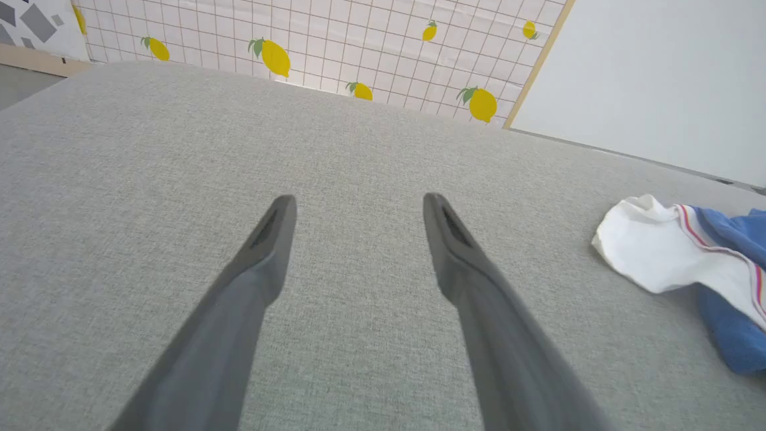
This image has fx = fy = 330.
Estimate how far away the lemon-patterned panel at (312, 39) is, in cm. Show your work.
Actual span ≈ 127.1 cm
Edges: (87, 39), (553, 39)
Span in pixels = 553 - 87 = 466 px
Depth = focal length · actual span / span in pixels = 330 · 127.1 / 466 = 90.0 cm
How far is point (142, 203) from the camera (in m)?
0.216
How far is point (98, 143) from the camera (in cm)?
25.8
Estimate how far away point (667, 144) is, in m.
1.096
